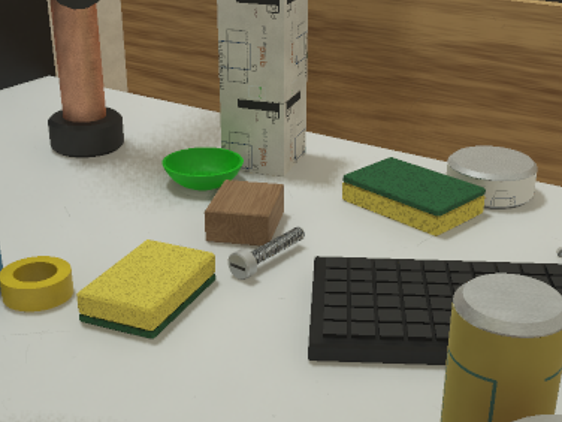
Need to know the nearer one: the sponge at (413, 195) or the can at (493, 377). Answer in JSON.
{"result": "can"}
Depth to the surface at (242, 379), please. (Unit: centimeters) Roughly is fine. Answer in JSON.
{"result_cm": 56}
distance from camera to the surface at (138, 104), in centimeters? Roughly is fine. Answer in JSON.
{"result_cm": 109}
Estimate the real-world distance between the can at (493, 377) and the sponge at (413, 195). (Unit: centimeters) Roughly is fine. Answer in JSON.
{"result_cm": 40}
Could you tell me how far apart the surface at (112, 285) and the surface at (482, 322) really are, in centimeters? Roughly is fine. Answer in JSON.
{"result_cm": 32}
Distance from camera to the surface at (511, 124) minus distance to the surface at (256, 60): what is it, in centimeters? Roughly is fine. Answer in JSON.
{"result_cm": 21}
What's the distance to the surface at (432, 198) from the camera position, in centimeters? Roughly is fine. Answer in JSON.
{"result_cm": 76}
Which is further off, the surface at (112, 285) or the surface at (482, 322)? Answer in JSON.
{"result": "surface at (112, 285)"}
